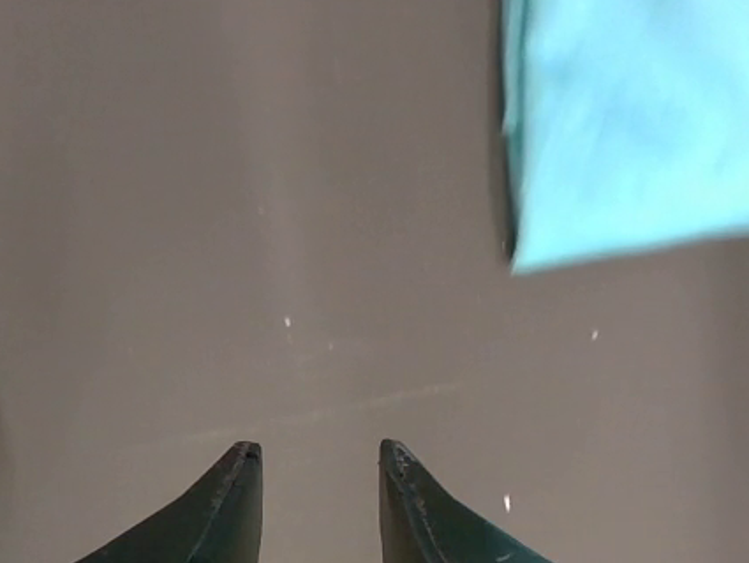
Along the approach vector, what's the offset from the TCP to the cloth at (686, 82)? Reply in plain English.
Measured along the approach axis, the fingertips are short of the cloth at (686, 82) by 0.205 m.
Tell me the sideways offset of the cloth at (686, 82) relative to the end effector. Reply in plain English.
The lateral move that lines the hand up with the cloth at (686, 82) is 0.158 m to the right.
